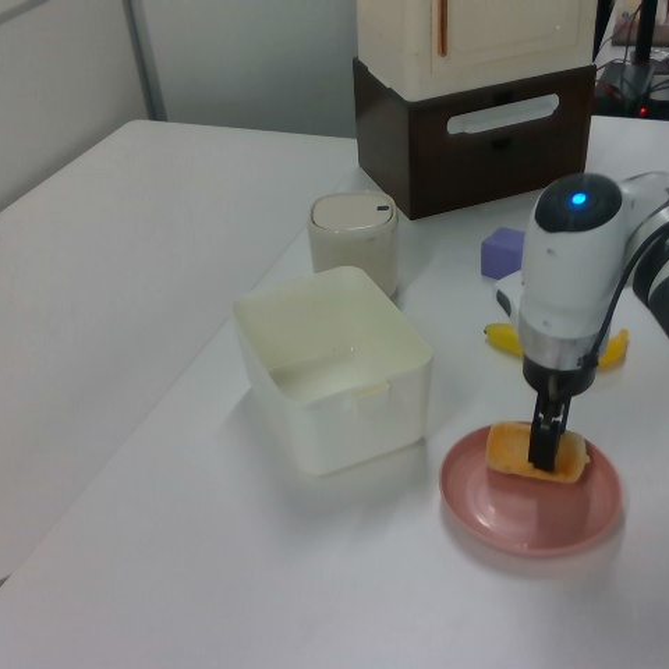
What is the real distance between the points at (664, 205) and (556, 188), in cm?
9.8
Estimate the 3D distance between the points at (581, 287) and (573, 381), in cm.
14.2
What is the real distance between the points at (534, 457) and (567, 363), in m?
0.134
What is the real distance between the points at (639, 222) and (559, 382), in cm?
18.4
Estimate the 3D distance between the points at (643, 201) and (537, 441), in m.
0.273
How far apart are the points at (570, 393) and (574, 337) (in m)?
0.095
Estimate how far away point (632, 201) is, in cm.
71.9
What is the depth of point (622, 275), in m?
0.776
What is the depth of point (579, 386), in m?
0.852
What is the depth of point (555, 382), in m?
0.845
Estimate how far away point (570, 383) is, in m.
0.844
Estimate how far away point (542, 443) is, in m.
0.873
